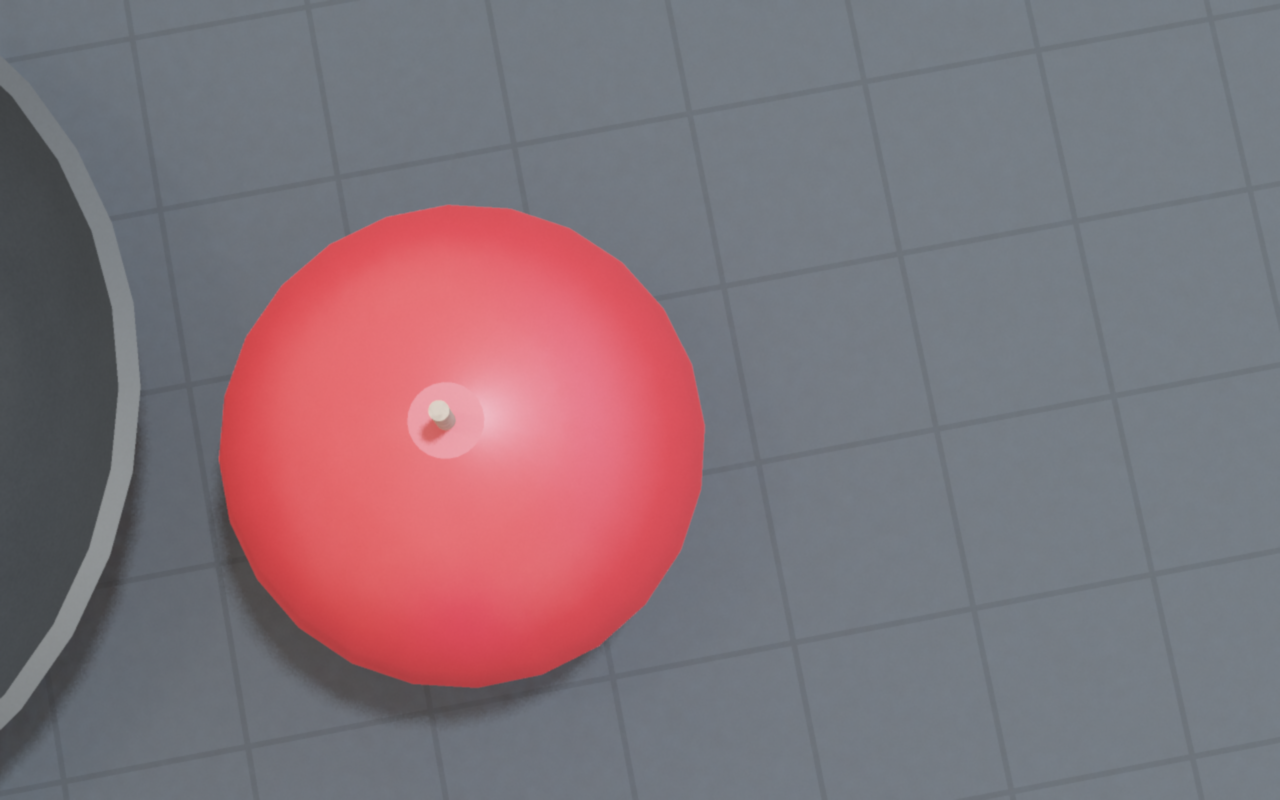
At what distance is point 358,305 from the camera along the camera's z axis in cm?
26.6

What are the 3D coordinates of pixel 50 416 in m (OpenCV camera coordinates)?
(-0.087, 0.002, 0.307)

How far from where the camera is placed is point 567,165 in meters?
0.326

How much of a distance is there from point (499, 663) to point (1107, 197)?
125 millimetres

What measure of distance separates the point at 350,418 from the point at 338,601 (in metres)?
0.025

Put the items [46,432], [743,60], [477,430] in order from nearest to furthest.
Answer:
[477,430], [46,432], [743,60]

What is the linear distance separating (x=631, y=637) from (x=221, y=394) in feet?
0.241

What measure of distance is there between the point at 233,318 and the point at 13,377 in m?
0.034

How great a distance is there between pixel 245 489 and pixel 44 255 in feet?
0.194

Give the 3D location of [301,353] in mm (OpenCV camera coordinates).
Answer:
(-43, -6, 266)

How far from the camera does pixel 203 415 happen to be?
32.1cm

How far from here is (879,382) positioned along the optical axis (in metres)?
0.322

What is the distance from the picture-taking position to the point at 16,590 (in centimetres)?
30.0

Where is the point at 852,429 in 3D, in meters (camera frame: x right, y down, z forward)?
(0.033, 0.005, 0.322)

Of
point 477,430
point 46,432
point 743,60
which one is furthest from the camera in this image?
point 743,60

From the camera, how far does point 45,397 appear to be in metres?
0.308

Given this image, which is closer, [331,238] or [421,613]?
[421,613]

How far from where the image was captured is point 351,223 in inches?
12.79

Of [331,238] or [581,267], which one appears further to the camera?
[331,238]

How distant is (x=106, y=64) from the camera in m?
0.328

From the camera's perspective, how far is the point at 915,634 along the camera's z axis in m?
0.318

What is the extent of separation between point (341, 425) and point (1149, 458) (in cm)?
13.1

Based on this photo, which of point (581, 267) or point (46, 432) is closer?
point (581, 267)
